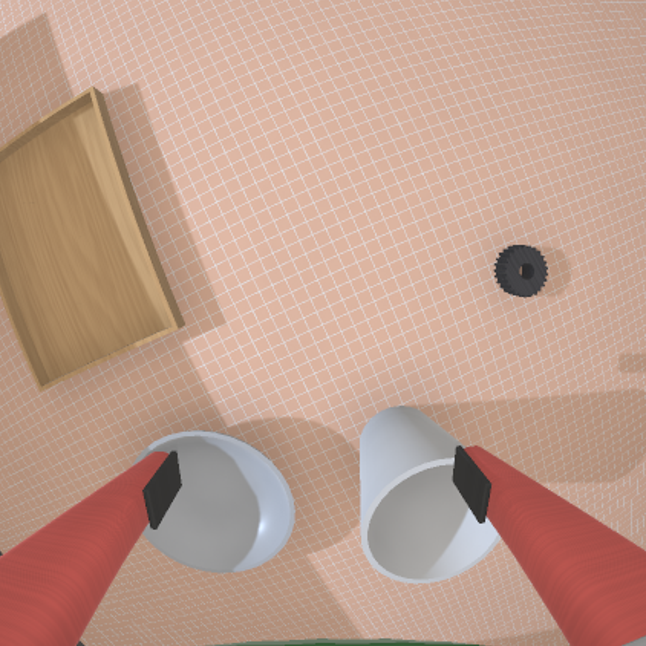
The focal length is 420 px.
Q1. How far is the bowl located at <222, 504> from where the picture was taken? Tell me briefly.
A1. The bowl located at <222, 504> lies at roughly 0.256 m from the camera.

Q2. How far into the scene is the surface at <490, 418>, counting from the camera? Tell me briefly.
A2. From where the picture was taken, the surface at <490, 418> is about 0.259 m away.

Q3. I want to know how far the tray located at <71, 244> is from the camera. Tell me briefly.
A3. The distance between the lens and the tray located at <71, 244> is 0.225 m.

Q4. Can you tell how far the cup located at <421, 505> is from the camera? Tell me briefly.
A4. Measured from the camera, the cup located at <421, 505> is 0.225 m away.

